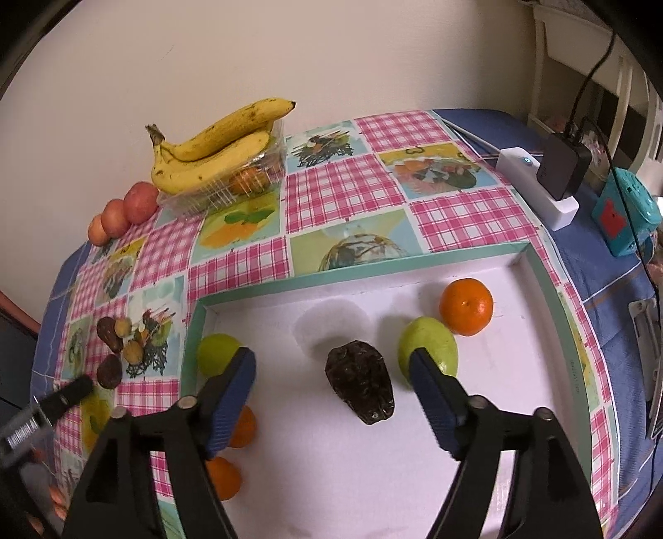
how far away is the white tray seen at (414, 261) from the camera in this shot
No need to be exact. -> About 18 cm.
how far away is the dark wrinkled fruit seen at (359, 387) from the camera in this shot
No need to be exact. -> About 14 cm.
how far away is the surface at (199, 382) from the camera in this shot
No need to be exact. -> About 18 cm.
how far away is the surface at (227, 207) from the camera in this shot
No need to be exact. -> About 31 cm.
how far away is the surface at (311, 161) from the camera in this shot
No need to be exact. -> About 32 cm.
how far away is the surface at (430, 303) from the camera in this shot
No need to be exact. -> About 19 cm.
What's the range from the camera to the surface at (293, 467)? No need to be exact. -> About 14 cm.
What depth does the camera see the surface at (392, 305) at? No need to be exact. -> About 19 cm.
